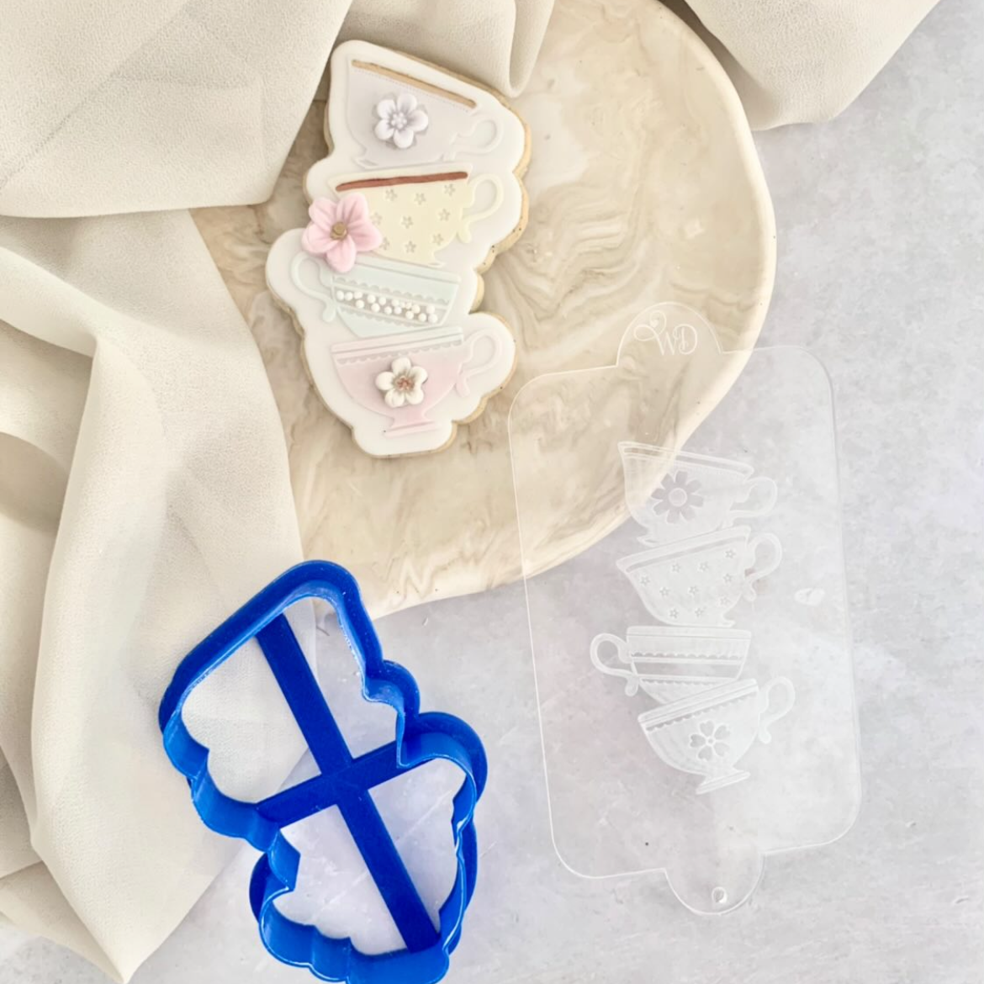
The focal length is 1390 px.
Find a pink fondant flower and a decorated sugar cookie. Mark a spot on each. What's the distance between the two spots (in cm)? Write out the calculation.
Pink fondant flower: at (341, 231), depth ≈ 34.8 cm
Decorated sugar cookie: at (405, 248), depth ≈ 35.0 cm
Difference in the image plane ≈ 1.7 cm
Depth difference = 35.0 - 34.8 = 0.2 cm
Straight-line distance = √(difference in the image plane² + depth difference²) = √(1.7² + 0.2²) = 1.7 cm
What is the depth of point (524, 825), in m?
0.372
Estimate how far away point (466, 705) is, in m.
0.372
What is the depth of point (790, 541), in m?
0.349
